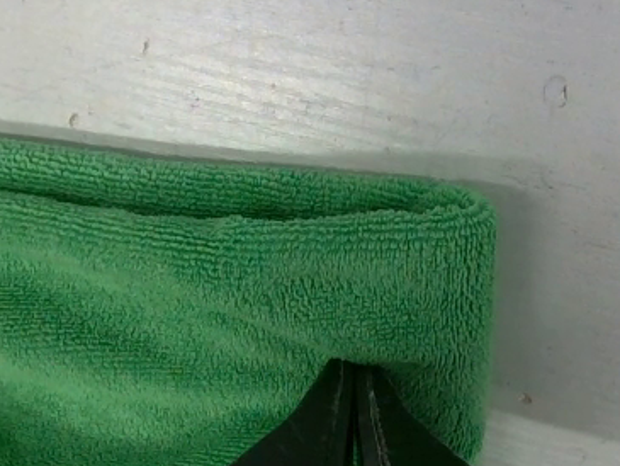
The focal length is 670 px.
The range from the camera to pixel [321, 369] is 141mm.
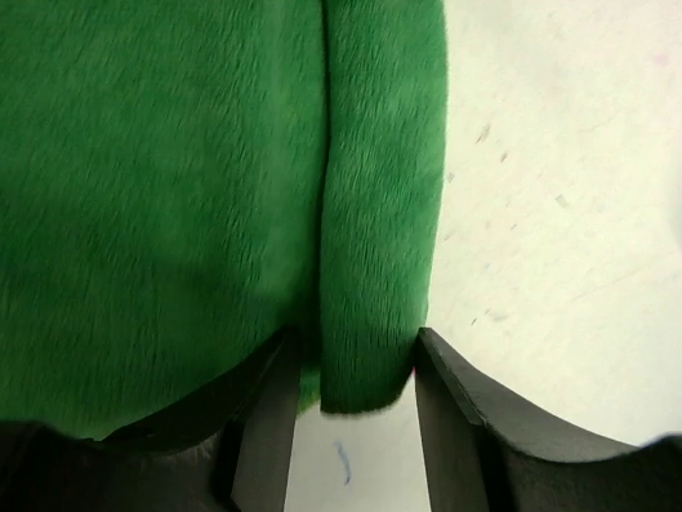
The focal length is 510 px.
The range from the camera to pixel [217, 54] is 112mm.
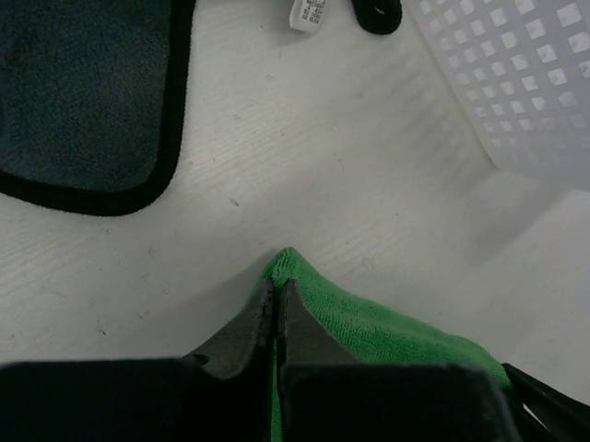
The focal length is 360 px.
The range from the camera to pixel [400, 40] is 203mm.
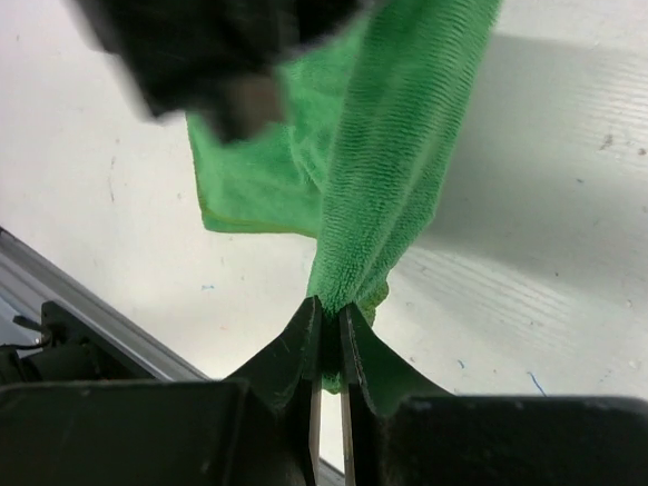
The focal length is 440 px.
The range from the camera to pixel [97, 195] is 436mm.
